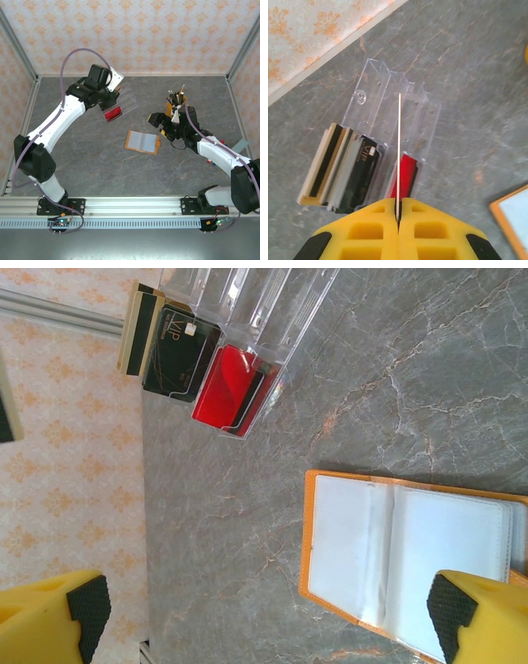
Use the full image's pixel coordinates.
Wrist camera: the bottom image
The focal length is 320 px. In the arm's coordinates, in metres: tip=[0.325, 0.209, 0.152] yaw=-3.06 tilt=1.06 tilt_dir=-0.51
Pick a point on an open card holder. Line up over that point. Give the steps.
Open card holder: pixel (429, 539)
Spot straight below the gripper: (468, 539)
Offset right in the picture ≈ -0.021 m
Offset up in the picture ≈ -0.003 m
Picture right, in the arm's axes = (cos(yaw), sin(yaw)) = (cos(-3.06), sin(-3.06)) = (-0.997, -0.082)
Picture up, in the arm's axes = (-sin(yaw), cos(yaw)) = (0.082, -0.997)
Move = offset right × picture right + offset up × picture up = -0.021 × (-0.997, -0.082) + (-0.003) × (0.082, -0.997) = (0.021, 0.005) m
Goal = tip + move = (0.325, 0.209) + (0.021, 0.005) = (0.346, 0.214) m
Distance to move = √(0.021² + 0.005²) = 0.022 m
Lined up to begin with (within 0.02 m)? 0.022 ≥ 0.02, so no
